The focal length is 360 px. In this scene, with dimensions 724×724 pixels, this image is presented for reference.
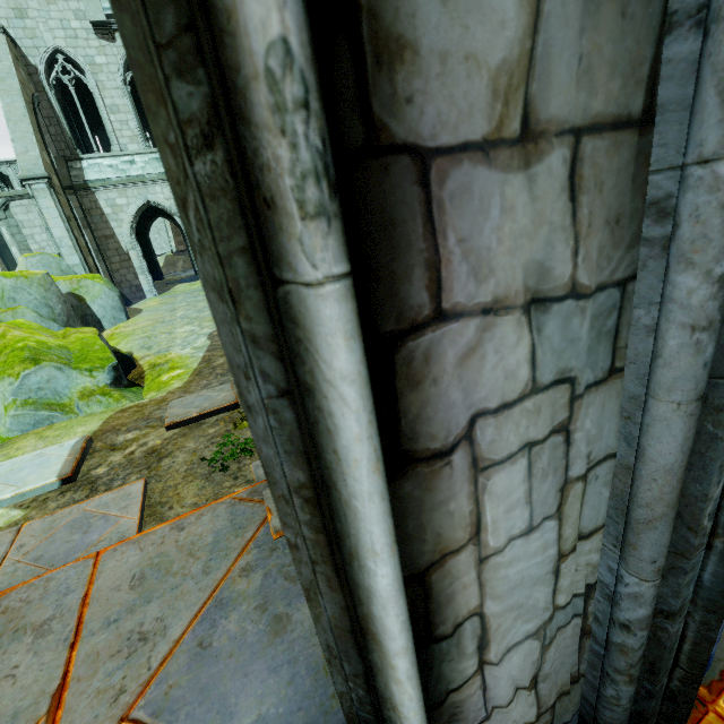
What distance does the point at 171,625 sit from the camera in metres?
2.26

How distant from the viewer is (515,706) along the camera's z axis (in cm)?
101

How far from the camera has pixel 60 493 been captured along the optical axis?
409cm

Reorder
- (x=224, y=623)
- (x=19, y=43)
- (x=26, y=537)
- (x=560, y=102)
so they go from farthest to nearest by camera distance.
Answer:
1. (x=19, y=43)
2. (x=26, y=537)
3. (x=224, y=623)
4. (x=560, y=102)

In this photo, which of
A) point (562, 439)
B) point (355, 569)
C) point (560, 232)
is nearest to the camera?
point (560, 232)

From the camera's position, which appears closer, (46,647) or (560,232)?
(560,232)

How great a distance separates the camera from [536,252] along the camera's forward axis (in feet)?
1.83

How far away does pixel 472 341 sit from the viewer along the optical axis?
54cm

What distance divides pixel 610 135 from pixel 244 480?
3950 millimetres

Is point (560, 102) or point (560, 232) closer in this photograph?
point (560, 102)

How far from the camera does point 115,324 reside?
47.1 feet

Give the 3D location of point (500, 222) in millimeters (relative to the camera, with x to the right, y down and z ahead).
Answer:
(191, -193, 500)

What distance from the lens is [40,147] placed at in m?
14.4

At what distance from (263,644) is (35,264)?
17.9 meters

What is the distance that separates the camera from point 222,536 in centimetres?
285

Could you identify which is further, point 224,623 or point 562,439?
point 224,623

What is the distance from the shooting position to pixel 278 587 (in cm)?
237

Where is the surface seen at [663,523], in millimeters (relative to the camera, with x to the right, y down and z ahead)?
(716, 383, 859)

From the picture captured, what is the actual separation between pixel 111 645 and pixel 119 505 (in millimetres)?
1717

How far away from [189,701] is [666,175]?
2814mm

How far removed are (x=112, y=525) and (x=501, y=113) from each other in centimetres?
426

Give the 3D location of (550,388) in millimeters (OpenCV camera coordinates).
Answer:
(348, 49, 668)

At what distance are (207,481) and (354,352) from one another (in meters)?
4.04
